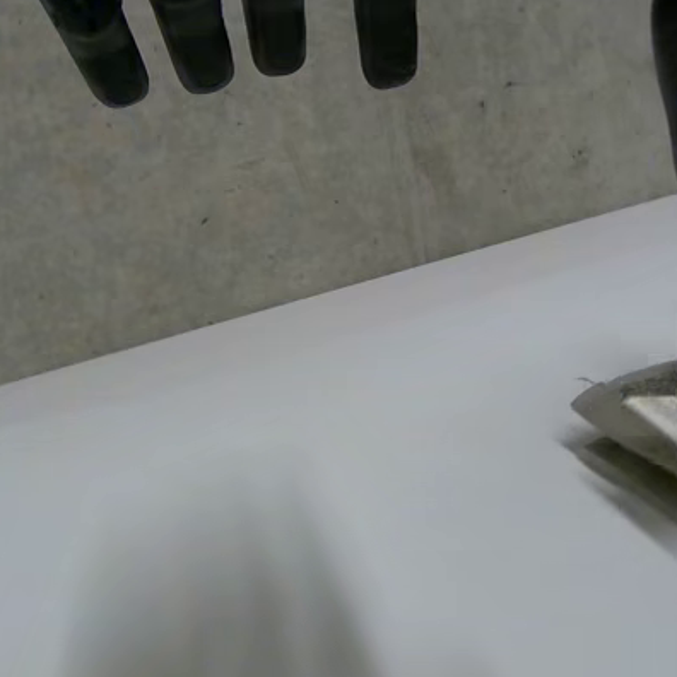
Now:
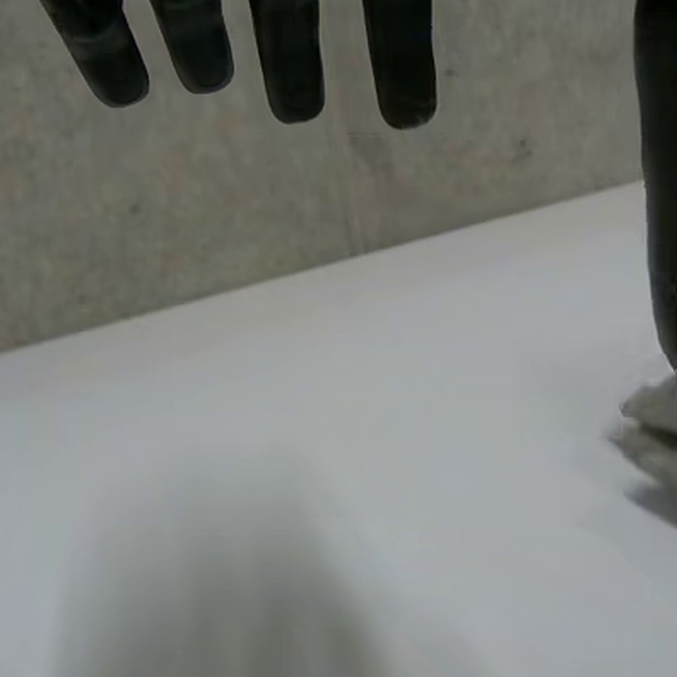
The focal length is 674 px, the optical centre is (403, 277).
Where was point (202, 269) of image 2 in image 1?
[269, 279]
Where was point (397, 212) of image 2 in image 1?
[457, 223]
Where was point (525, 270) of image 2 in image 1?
[596, 276]
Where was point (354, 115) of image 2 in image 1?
[417, 132]
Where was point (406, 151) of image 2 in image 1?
[466, 163]
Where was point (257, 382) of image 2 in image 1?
[343, 384]
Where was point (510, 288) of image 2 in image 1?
[584, 292]
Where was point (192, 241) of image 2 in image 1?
[259, 252]
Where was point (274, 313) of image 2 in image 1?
[346, 320]
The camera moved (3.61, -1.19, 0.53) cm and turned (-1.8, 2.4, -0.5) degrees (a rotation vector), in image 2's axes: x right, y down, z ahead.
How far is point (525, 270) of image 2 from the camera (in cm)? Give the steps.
Match in image 1: (596, 276)
Lens distortion: small
Without the rotation = (596, 276) rotated by (1.8, -2.4, 0.5) degrees = (566, 256)
Shift in x = 566 − 525 = 41 px
Pixels from centre = 566 − 403 = 163 px
Depth = (focal length × move right − pixels from centre × move ahead) ÷ shift = (674 × 3.61 − 163 × 0.53) ÷ 41 = (2433.14 − 86.39) ÷ 41 = 2346.75 ÷ 41 = 57.2 cm
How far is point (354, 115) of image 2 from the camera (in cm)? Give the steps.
Match in image 1: (417, 132)
Lens distortion: small
Without the rotation = (417, 132) rotated by (1.8, -2.4, 0.5) degrees = (390, 110)
Shift in x = 390 − 354 = 36 px
Pixels from centre = 390 − 403 = -13 px
Depth = (focal length × move right − pixels from centre × move ahead) ÷ shift = (674 × 3.61 − (-13) × 0.53) ÷ 36 = (2433.14 − (-6.89)) ÷ 36 = 2440.03 ÷ 36 = 67.8 cm
